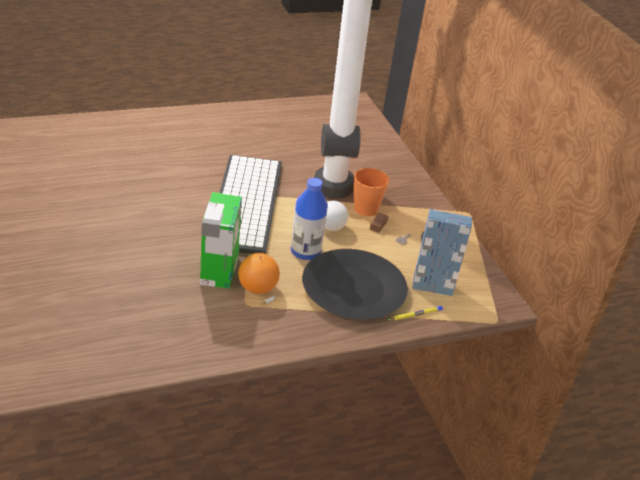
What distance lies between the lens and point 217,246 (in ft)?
5.45

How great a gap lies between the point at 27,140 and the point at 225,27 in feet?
9.14

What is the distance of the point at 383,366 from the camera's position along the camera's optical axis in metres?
2.80

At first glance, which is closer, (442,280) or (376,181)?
(442,280)

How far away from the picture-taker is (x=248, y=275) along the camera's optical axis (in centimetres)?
167.6

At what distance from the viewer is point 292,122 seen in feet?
7.45

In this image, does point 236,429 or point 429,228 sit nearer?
point 429,228

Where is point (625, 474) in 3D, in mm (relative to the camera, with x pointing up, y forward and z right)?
(-708, 2559, 922)

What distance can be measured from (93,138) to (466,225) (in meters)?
0.98

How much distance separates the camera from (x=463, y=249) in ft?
5.59

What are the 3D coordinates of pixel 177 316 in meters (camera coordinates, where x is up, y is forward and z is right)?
(-0.149, 1.647, -0.277)

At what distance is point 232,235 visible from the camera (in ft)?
5.38

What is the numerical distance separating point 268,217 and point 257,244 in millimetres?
105

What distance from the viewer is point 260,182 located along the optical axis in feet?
6.57

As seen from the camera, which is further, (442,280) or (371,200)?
(371,200)

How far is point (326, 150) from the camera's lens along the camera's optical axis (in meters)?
1.94

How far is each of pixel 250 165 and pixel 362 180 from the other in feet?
0.92
